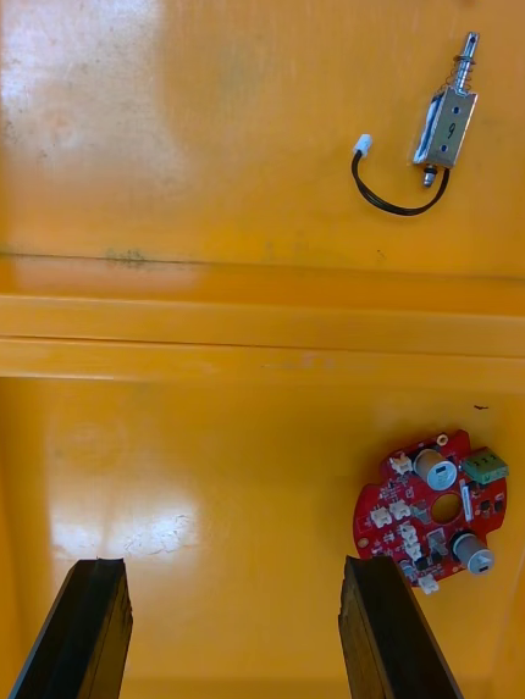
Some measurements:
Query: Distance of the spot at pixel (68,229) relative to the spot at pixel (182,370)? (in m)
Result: Best guess: 0.089 m.
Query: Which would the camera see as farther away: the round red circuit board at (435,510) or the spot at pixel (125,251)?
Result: The round red circuit board at (435,510) is the more distant one.
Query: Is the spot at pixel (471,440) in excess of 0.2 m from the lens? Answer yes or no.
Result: yes
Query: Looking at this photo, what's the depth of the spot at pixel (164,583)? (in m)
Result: The spot at pixel (164,583) sits about 0.274 m away.
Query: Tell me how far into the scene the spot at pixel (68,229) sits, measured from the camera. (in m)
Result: It's roughly 0.212 m from the lens.
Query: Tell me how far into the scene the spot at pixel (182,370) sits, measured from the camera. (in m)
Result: The camera is 0.184 m from the spot at pixel (182,370).
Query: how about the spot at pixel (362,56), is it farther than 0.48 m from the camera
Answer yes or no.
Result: no
